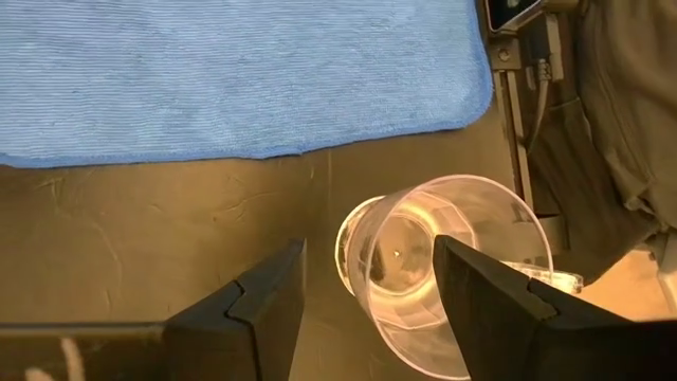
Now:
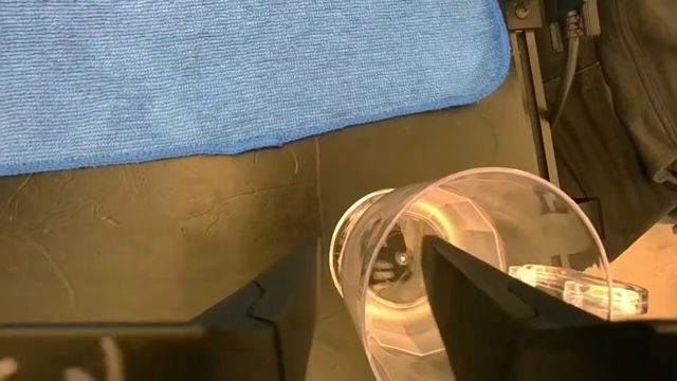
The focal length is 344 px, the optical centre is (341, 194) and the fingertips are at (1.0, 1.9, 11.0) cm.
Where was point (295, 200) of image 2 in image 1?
[309, 200]
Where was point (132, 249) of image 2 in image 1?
[173, 232]
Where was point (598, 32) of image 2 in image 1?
[561, 77]
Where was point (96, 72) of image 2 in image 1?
[156, 86]
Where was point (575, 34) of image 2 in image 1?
[545, 77]
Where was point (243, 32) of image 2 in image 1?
[275, 60]
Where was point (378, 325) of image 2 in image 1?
[376, 308]
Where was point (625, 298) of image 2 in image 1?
[565, 280]
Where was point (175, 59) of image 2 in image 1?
[219, 79]
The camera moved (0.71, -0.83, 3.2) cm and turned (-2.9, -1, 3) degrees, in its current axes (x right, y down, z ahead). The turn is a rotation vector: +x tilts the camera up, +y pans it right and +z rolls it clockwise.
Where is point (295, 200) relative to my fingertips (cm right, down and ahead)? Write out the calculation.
In image 1: (309, 200)
Lens distortion: small
With the camera's turn undone = (309, 200) rotated by (2.9, 1, -3) degrees = (315, 184)
Shift in x = 315 - 295 = 20 px
Pixels from centre = 315 - 341 = -26 px
Depth = (focal length × move right - pixels from centre × move ahead) / shift = (344 × 0.71 - (-26) × 3.2) / 20 = (244.24 - (-83.2)) / 20 = 327.44 / 20 = 16.4 cm
Right of the camera = (x - centre x) × depth / focal length = (295 - 341) × 16.4 / 344 = -2.2 cm
Down from the camera = (y - centre y) × depth / focal length = (200 - 194) × 16.4 / 344 = 0.3 cm
Offset = (right, down, depth) - fingertips = (-2.2, 0.3, 16.4) - (1.0, 1.9, 11.0) = (-3.2, -1.6, 5.4) cm
Would the fingertips close on that exact spot? no
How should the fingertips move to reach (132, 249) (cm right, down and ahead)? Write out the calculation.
In image 1: (173, 232)
Lens distortion: small
With the camera's turn undone = (173, 232) rotated by (2.9, 1, -3) degrees = (183, 223)
Shift in x = 183 - 132 = 51 px
Pixels from centre = 183 - 341 = -158 px
Depth = (focal length × move right - pixels from centre × move ahead) / shift = (344 × 0.71 - (-158) × 3.2) / 51 = (244.24 - (-505.6)) / 51 = 749.84 / 51 = 14.7 cm
Right of the camera = (x - centre x) × depth / focal length = (132 - 341) × 14.7 / 344 = -8.9 cm
Down from the camera = (y - centre y) × depth / focal length = (249 - 194) × 14.7 / 344 = 2.4 cm
Offset = (right, down, depth) - fingertips = (-8.9, 2.4, 14.7) - (1.0, 1.9, 11.0) = (-9.9, 0.5, 3.7) cm
Would the fingertips close on that exact spot? no
